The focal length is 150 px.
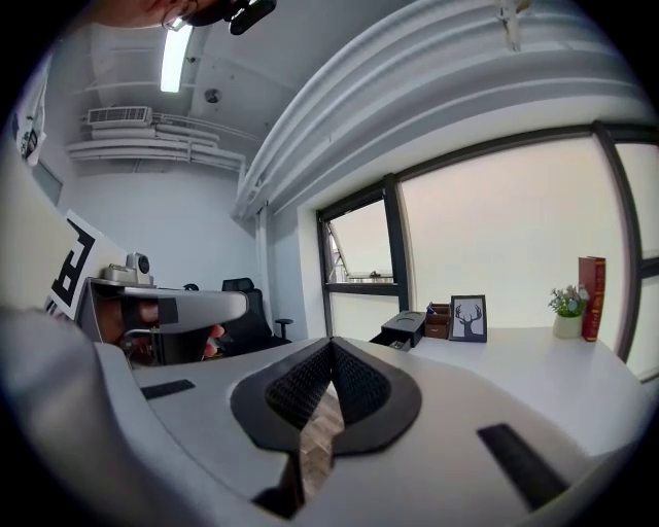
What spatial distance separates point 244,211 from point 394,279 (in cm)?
202.0

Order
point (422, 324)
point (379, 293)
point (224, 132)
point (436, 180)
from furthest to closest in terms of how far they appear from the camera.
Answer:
point (224, 132), point (379, 293), point (436, 180), point (422, 324)

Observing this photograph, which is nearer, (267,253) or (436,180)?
(436,180)

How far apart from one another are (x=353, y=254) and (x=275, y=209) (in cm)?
126.0

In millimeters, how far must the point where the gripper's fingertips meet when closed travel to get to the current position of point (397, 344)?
537

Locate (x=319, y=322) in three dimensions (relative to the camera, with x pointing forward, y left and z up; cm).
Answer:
(164.2, 13.3, -66.2)

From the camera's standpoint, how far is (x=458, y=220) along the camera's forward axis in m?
0.817

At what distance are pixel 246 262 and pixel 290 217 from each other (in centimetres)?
101.6

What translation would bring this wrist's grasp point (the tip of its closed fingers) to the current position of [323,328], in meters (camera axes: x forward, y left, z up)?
(1.562, 0.083, -0.694)

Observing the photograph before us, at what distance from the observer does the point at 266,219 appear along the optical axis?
1.936 metres

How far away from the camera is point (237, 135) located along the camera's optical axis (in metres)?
1.696

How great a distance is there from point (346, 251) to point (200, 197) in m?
2.190

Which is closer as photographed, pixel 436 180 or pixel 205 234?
pixel 436 180

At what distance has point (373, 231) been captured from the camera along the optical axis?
141.2 centimetres

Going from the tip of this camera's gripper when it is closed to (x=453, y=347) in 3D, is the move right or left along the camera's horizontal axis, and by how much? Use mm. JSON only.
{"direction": "right", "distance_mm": 451}

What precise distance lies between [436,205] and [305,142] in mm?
1006

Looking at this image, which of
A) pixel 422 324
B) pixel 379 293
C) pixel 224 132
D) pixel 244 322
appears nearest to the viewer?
pixel 422 324

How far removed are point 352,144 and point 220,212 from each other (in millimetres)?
1993

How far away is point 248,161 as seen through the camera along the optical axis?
78.69 inches

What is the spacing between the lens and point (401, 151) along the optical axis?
79.9cm

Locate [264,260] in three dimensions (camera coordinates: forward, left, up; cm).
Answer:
(190.0, 86.7, 2.0)

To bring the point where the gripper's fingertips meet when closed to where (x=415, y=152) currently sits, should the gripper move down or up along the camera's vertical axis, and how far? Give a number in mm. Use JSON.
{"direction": "up", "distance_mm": 755}

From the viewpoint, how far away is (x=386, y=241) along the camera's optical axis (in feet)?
4.413

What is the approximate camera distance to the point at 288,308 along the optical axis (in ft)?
5.922

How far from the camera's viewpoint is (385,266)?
143.1 cm

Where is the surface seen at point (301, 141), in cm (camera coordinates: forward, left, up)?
(90.9, 21.2, 83.9)
